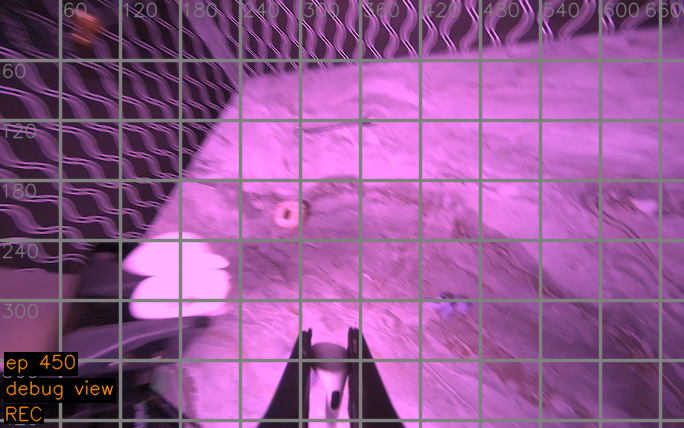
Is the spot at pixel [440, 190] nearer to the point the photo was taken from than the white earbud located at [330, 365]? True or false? False.
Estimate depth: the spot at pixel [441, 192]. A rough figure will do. Approximately 36 cm.
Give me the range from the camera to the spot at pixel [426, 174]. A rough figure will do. Approximately 39 cm.
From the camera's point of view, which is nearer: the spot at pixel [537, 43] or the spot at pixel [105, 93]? The spot at pixel [537, 43].
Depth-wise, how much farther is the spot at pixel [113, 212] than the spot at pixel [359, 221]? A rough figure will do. Approximately 16 cm.
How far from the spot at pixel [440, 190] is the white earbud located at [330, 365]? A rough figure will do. Approximately 34 cm.
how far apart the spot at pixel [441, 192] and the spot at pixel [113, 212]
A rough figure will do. Approximately 69 cm.
